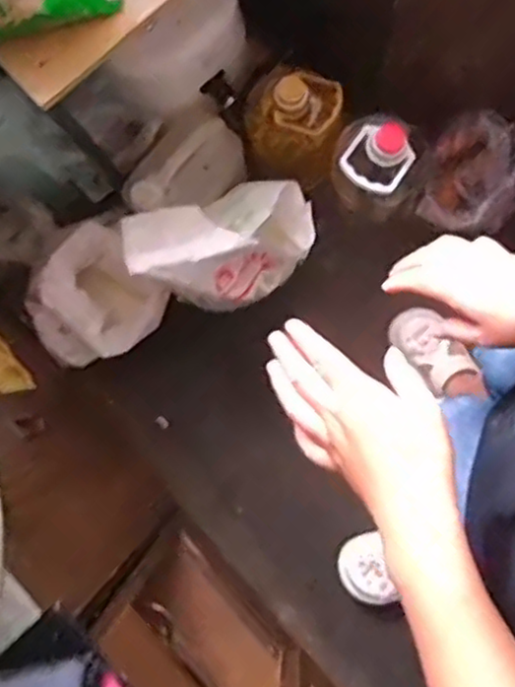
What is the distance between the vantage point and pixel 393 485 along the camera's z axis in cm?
42.0

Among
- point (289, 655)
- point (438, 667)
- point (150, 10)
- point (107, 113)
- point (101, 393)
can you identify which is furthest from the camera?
point (101, 393)

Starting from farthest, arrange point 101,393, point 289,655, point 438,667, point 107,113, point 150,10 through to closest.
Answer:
1. point 101,393
2. point 289,655
3. point 107,113
4. point 150,10
5. point 438,667

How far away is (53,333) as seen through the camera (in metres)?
1.339

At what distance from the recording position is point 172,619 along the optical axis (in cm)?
117.0

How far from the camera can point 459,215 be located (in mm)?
1186

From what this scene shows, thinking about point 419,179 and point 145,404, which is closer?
point 419,179

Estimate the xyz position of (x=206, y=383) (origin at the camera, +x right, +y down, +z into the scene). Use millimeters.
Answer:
(-96, 72, 1376)

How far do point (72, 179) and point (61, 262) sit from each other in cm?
16.1

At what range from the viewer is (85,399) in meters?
1.339

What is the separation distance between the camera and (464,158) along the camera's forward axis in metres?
1.185

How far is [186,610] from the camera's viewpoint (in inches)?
46.95

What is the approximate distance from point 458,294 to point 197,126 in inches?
28.84

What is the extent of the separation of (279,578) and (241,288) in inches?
23.49

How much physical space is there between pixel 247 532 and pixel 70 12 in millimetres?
991

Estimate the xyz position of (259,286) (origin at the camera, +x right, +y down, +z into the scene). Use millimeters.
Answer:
(4, -96, 1127)

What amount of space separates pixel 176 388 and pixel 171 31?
667 mm

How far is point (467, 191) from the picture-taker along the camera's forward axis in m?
1.217

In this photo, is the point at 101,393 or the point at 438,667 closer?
the point at 438,667

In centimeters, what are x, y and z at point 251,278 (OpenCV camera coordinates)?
(-0.8, -10.4, 107.1)

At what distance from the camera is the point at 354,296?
4.378 feet

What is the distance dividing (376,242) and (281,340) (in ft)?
2.749

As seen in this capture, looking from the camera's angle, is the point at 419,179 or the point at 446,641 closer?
the point at 446,641
